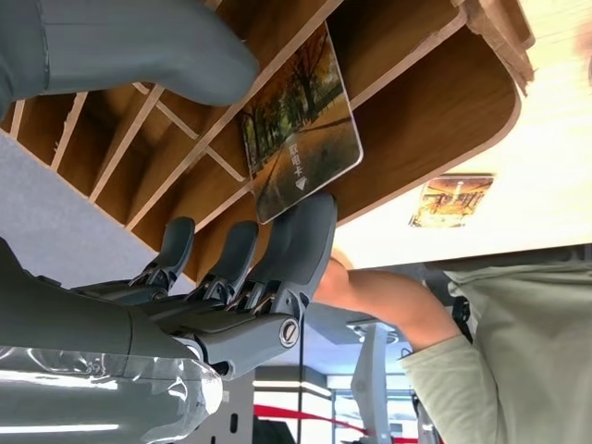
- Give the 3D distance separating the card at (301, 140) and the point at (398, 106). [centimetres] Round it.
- ~4 cm
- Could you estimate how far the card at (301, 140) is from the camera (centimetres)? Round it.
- ~14 cm
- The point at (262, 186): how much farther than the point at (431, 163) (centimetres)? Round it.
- ~3 cm
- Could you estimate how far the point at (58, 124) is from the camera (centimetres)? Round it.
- ~21 cm
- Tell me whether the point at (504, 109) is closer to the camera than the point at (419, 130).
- yes
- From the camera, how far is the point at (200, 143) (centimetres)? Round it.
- ~16 cm
